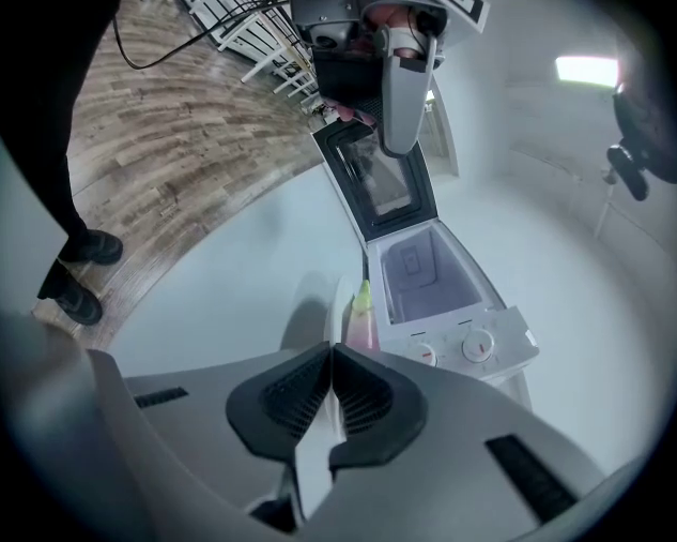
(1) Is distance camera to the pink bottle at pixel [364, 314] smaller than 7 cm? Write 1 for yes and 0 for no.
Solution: 0
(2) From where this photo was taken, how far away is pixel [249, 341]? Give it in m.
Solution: 0.098 m
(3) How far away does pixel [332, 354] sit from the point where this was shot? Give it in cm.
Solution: 10.7 cm
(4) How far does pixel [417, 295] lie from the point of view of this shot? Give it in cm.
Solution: 60.0 cm
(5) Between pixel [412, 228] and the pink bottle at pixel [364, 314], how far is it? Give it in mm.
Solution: 397 mm
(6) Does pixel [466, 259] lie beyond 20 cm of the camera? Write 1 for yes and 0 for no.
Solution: 1
